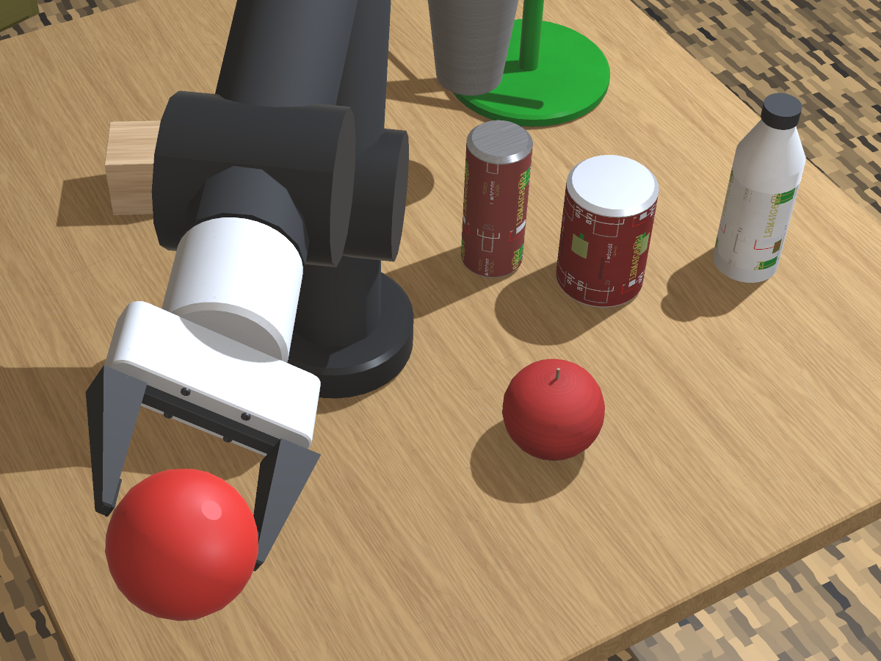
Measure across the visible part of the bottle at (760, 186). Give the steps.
True span ≈ 5.5 cm
Edges: (729, 179), (796, 195)
Span in pixels = √((796 − 729)² + (195 − 179)²) = 69 px
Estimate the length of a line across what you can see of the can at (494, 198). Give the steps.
True span ≈ 5.1 cm
Edges: (464, 197), (527, 200)
Span in pixels = √((527 − 464)² + (200 − 197)²) = 63 px
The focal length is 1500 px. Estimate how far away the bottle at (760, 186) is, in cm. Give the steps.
Distance = focal length × true span ÷ span in pixels = 1500 × 5.5 ÷ 69 = 119.6 cm
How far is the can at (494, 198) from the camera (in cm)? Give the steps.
Distance = focal length × true span ÷ span in pixels = 1500 × 5.1 ÷ 63 = 121.4 cm
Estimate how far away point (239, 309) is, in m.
0.783
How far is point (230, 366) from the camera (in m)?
0.785
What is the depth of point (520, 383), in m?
1.114
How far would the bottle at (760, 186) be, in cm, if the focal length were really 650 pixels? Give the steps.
Distance = focal length × true span ÷ span in pixels = 650 × 5.5 ÷ 69 = 51.8 cm
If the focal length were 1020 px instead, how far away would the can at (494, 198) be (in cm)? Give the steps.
Distance = focal length × true span ÷ span in pixels = 1020 × 5.1 ÷ 63 = 82.6 cm
